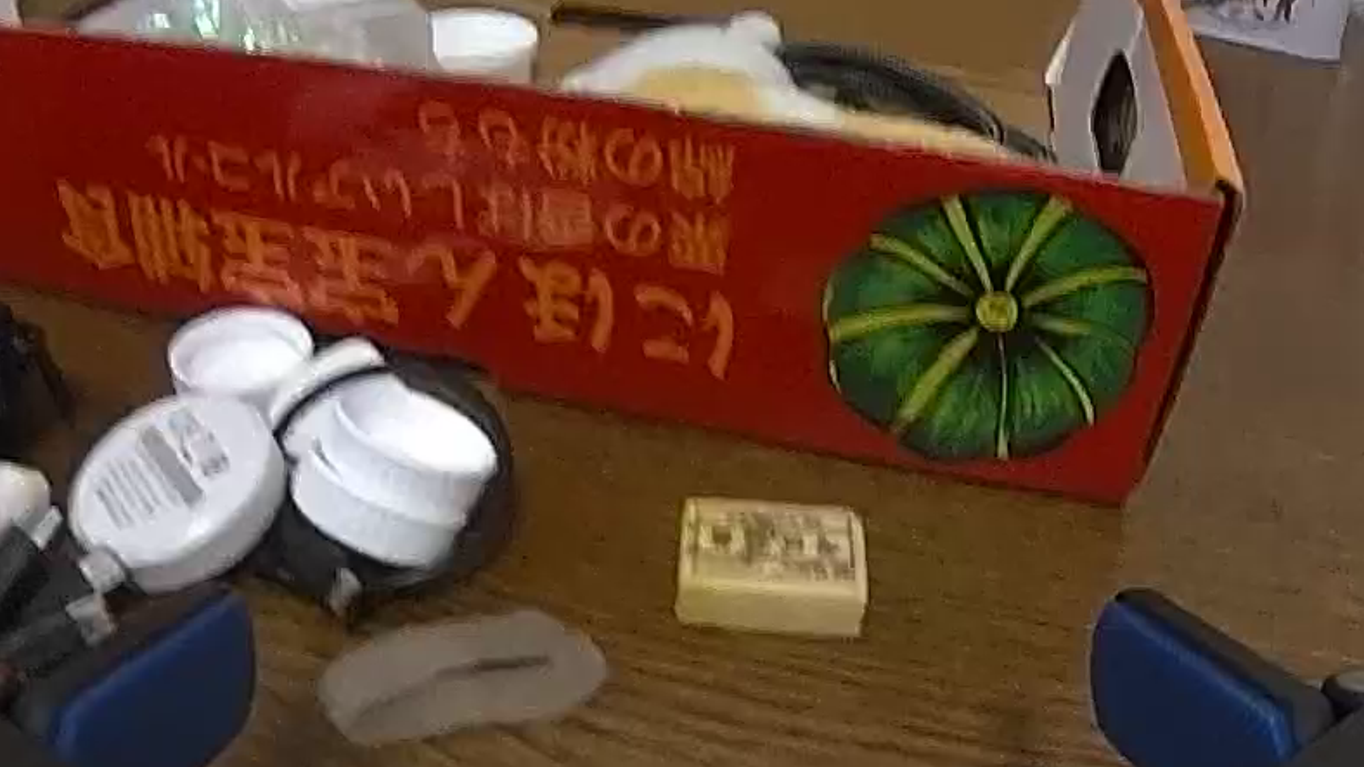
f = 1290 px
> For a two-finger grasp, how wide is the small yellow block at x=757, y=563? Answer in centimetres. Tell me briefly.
Best guess: 3.1 cm.
